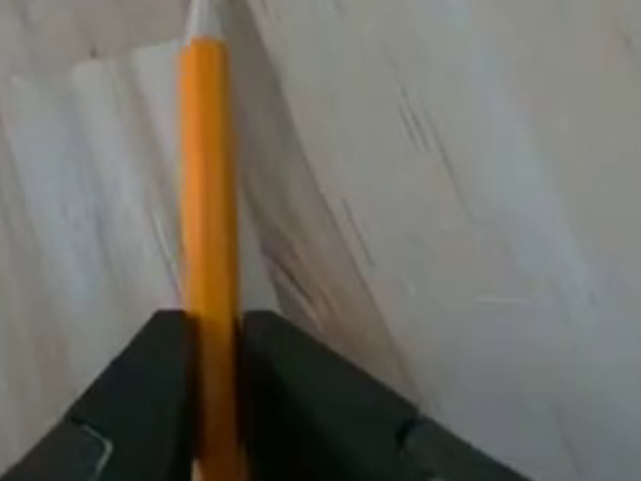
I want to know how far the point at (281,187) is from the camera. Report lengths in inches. 4.4 in
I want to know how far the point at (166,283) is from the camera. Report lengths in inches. 4.0 in
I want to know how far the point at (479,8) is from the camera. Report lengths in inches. 4.9 in
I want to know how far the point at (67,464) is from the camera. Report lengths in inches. 2.5 in
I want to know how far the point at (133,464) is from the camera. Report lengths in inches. 2.5 in
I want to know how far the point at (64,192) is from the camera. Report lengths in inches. 4.1 in
